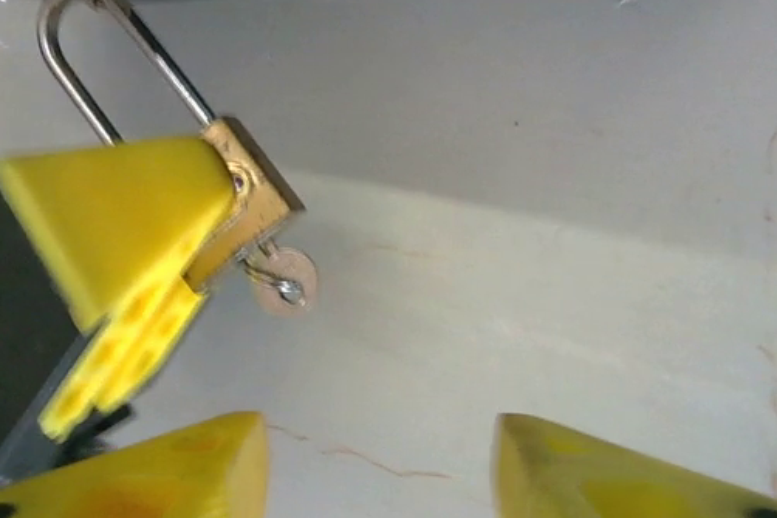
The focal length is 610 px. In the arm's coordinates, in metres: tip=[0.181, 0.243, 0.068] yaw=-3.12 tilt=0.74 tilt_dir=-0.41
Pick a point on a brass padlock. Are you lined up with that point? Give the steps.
Brass padlock: pixel (249, 201)
Where the gripper would land, going straight down: (546, 339)
Offset right in the image: about -0.045 m
Offset up in the image: about 0.032 m
Image right, in the arm's axes = (cos(yaw), sin(yaw)) = (cos(-3.12), sin(-3.12)) = (-1.000, -0.022)
Image up, in the arm's axes = (-sin(yaw), cos(yaw)) = (0.022, -1.000)
Move = offset right * image right + offset up * image up = -0.045 * (-1.000, -0.022) + 0.032 * (0.022, -1.000) = (0.046, -0.031) m
Target = tip + move = (0.181, 0.243) + (0.046, -0.031) = (0.227, 0.212) m
Length of the move = sqrt(0.046^2 + (-0.031)^2) = 0.055 m
Lined up (within 0.02 m)? 0.055 >= 0.02, so no
